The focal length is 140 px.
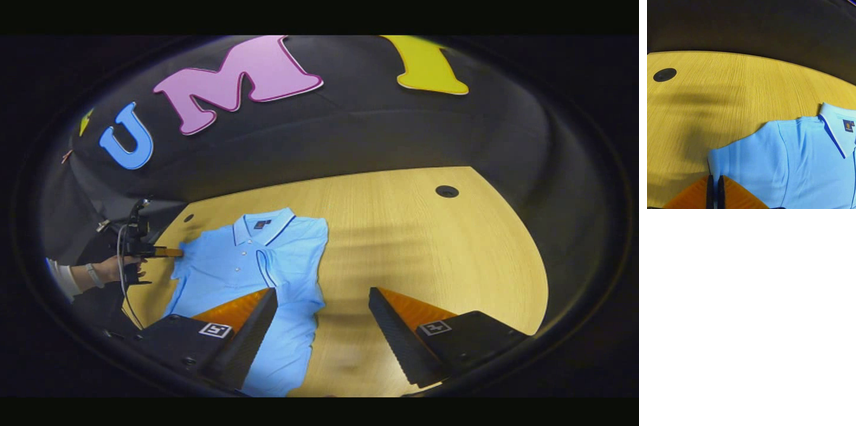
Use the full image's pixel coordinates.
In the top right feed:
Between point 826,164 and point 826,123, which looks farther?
point 826,123

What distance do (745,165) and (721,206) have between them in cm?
7.6

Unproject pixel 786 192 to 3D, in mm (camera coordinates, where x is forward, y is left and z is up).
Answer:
(130, -53, -120)

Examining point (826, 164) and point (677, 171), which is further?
point (826, 164)

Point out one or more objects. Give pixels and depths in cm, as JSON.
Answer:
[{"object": "light blue polo shirt", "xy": [809, 174], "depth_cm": 15.0}]

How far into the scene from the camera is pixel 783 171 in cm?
14.9

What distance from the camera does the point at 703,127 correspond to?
16.9 cm

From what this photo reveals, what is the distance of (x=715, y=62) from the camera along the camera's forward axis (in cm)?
27.5

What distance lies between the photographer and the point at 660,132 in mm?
150

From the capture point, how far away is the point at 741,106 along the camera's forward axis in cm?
20.4

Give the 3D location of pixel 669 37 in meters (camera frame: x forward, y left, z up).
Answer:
(0.244, 0.184, 0.198)

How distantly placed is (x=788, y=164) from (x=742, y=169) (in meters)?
0.063

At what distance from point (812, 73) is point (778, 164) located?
0.282 metres

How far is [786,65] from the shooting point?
0.317 meters

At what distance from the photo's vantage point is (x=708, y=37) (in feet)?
0.856

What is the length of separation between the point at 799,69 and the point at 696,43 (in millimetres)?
263

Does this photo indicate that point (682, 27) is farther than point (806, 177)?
Yes

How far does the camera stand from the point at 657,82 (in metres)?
0.214
